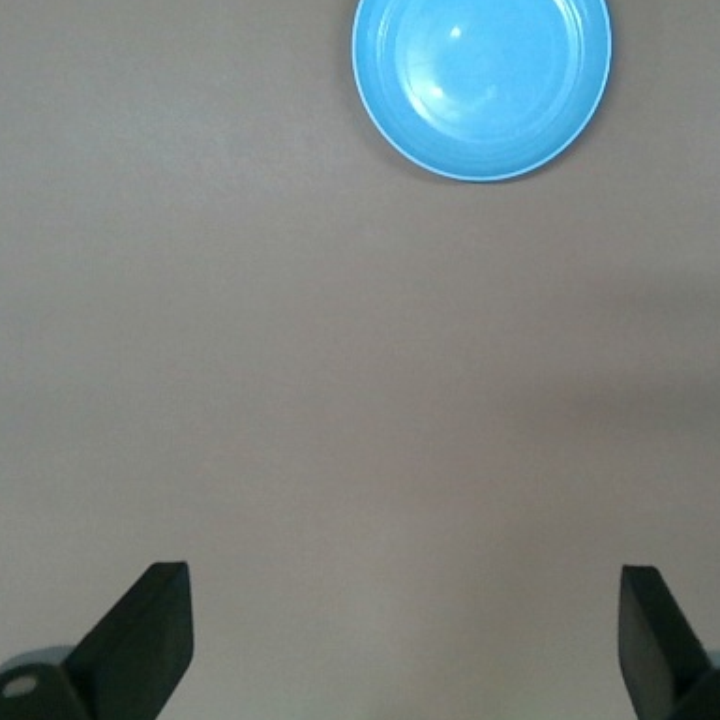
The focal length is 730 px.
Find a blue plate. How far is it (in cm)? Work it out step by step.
Position in the image: (484, 23)
Edges: (353, 45), (610, 45)
Apparent size = 610 - 353 = 257 px
True size ~ 19.8 cm
Depth = focal length * true size / apparent size = 730 * 19.8 / 257 = 56.2 cm
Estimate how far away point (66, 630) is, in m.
0.68
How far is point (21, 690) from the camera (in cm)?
10.3
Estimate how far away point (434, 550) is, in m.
0.66
